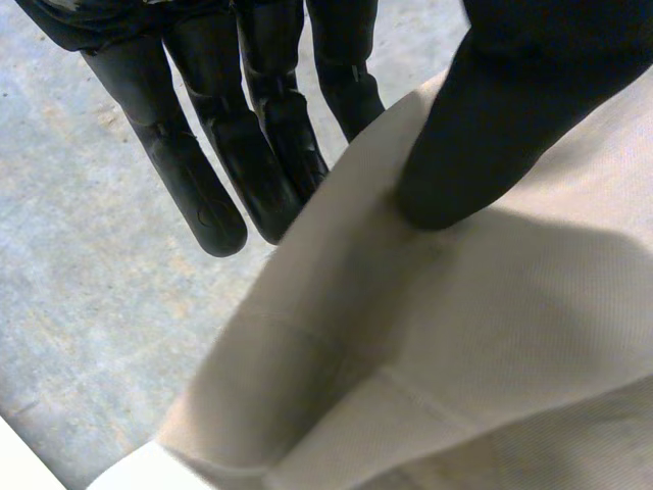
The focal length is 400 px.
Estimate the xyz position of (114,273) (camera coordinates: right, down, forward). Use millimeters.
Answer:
(-287, 33, 538)

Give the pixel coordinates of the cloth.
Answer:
[459,337]

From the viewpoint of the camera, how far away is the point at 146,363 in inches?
22.18

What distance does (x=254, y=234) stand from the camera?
581 mm

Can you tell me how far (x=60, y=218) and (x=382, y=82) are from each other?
484mm

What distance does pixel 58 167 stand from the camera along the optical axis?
1.652 ft

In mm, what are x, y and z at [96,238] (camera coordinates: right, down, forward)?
(-305, -13, 526)

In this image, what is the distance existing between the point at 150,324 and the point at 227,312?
105 millimetres

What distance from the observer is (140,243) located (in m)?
0.541

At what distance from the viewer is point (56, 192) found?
1.663 ft

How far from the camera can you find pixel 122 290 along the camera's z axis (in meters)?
0.543

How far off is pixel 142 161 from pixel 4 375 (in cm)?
33.2

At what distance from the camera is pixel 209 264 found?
56.9 cm

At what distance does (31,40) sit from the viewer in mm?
478

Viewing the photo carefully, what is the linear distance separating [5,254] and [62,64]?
0.248 metres
